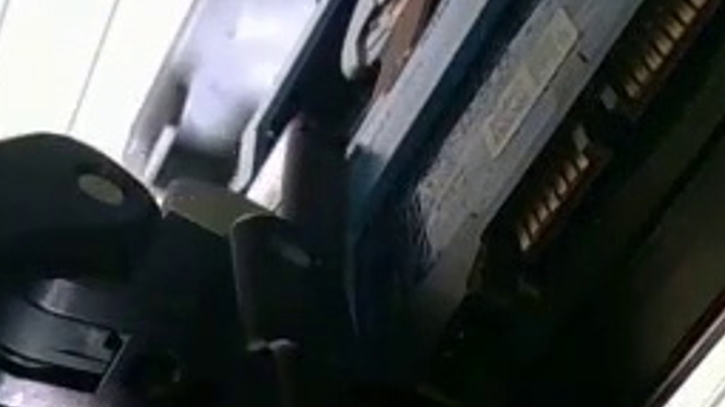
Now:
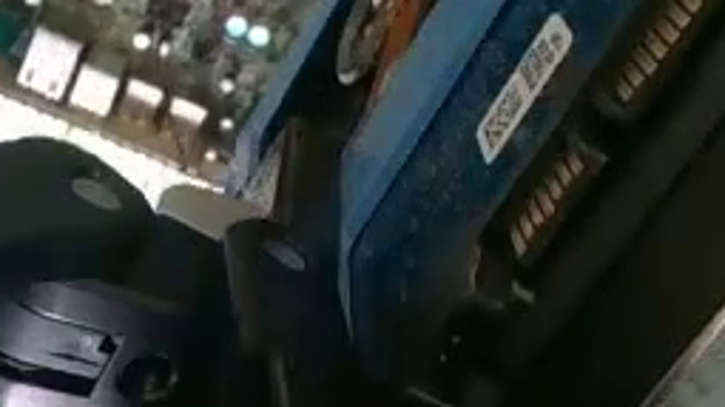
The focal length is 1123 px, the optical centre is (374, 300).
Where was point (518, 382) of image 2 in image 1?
moved
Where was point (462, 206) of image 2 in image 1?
moved
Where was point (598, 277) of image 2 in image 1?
moved
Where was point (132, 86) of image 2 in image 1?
out of view
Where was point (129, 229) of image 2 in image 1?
on the gripper
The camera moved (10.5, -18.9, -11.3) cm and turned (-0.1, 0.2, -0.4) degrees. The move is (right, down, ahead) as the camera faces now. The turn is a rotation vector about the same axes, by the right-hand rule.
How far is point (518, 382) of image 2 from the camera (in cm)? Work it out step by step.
In image 1: it moved, so can't triangulate
Depth by eye ≈ 10.5 cm
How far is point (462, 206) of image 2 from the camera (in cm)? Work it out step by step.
In image 1: it moved, so can't triangulate
Depth by eye ≈ 11.2 cm
